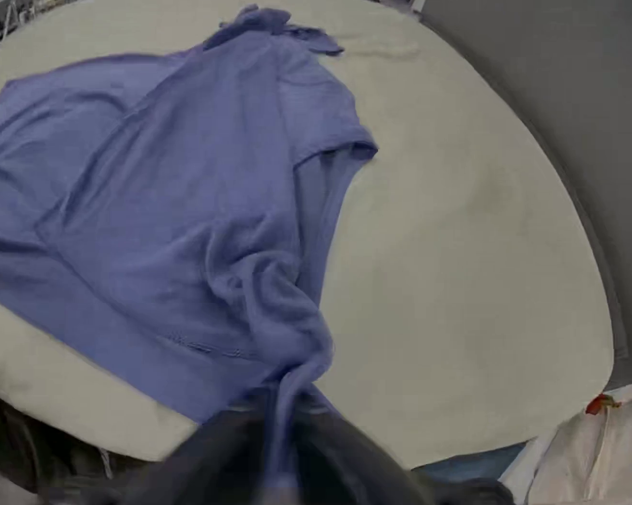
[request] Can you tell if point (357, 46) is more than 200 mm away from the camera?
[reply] Yes
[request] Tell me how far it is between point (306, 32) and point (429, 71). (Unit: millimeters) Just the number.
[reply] 251
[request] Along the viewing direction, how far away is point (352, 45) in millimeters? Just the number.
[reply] 416
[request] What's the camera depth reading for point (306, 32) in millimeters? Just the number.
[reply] 395
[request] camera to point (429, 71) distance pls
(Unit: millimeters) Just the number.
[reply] 450
